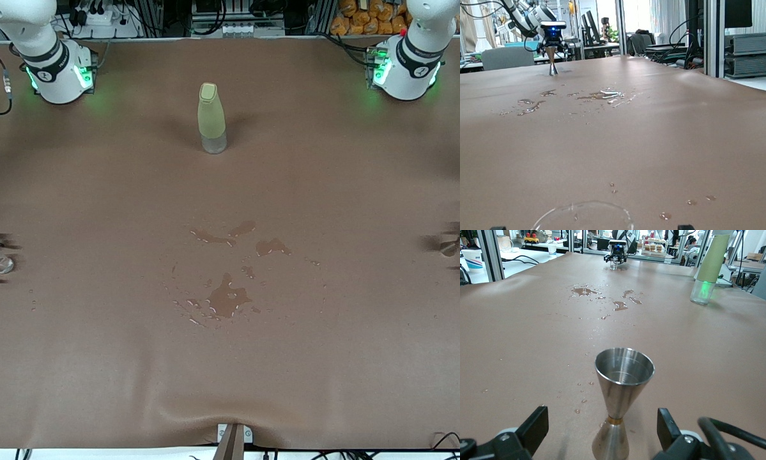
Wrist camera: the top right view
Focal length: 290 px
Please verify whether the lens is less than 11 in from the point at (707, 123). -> no
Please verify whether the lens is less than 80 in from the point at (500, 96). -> yes
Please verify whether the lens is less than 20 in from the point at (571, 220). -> yes
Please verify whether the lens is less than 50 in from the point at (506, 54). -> no
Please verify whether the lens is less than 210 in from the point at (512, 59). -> yes
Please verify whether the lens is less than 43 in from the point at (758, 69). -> yes
